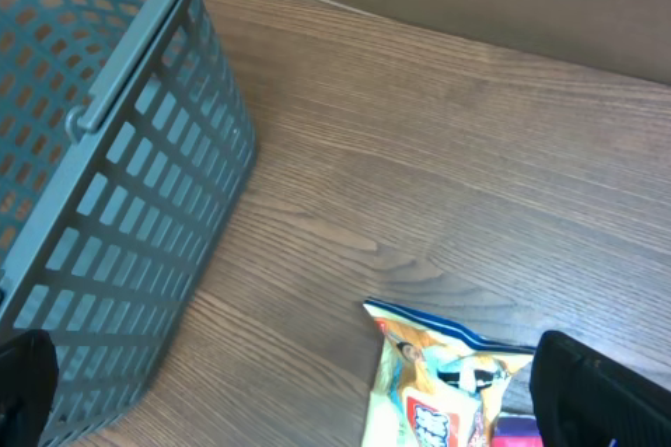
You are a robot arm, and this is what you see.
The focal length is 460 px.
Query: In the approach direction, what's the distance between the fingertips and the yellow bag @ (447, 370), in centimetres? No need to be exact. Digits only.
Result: 18
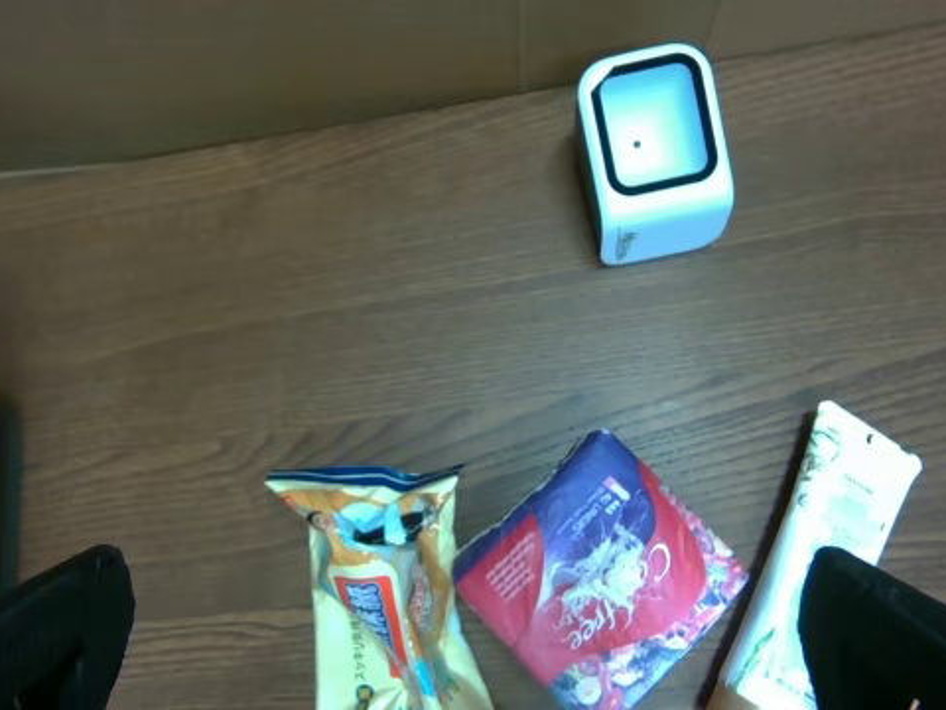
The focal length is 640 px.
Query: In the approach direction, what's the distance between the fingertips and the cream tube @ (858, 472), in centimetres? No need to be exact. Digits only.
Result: 25
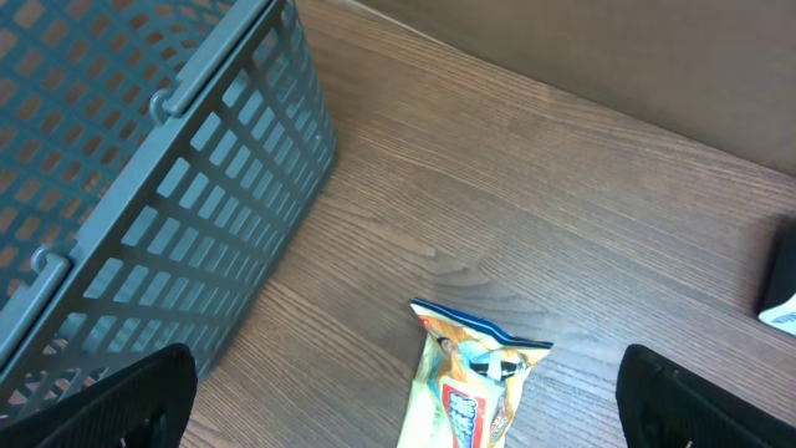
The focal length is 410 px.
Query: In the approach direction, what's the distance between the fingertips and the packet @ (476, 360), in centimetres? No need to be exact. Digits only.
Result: 19
